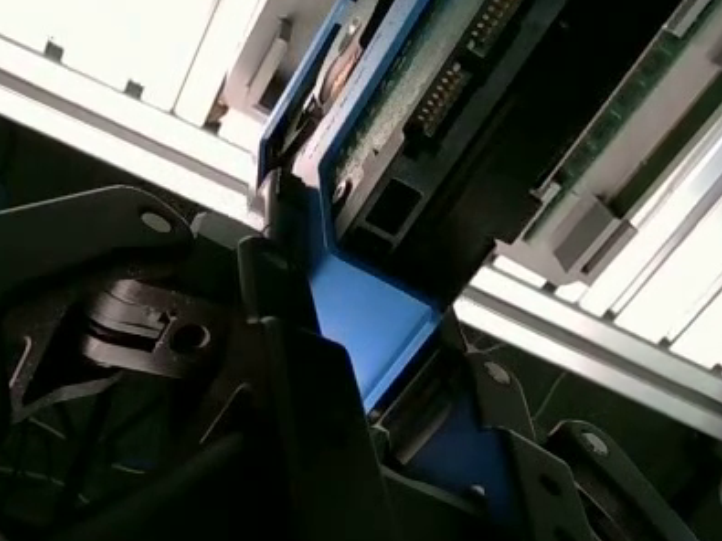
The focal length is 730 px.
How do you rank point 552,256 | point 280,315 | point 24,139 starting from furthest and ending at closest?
point 24,139, point 552,256, point 280,315

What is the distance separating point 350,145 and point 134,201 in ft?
0.183

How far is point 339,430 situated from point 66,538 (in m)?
0.033

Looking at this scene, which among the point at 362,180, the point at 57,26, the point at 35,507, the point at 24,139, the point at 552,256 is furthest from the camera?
the point at 35,507

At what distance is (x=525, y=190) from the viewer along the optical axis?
12.1cm

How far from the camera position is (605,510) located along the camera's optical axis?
0.114 metres

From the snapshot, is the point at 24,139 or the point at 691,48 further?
the point at 24,139

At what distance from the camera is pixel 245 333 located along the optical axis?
0.099 meters

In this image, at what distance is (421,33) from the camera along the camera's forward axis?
14.1cm

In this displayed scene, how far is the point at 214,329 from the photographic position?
0.110 m

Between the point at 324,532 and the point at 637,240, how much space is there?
1.180 feet

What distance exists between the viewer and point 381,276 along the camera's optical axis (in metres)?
0.125

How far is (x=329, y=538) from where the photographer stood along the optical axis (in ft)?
0.227

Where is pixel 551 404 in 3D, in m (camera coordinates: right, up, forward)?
(0.394, -0.282, 1.545)

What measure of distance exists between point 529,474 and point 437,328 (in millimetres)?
43

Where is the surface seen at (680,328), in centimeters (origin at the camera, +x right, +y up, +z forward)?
(17.9, -3.3, 42.6)

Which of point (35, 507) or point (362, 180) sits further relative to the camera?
point (35, 507)

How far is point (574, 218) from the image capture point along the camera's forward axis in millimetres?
371

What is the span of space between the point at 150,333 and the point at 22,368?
2.0 cm

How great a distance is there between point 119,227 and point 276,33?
0.766 feet

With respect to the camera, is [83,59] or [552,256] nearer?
[83,59]

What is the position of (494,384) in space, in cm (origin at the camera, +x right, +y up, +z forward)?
(2.2, -1.9, 12.4)

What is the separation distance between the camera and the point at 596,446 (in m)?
0.123
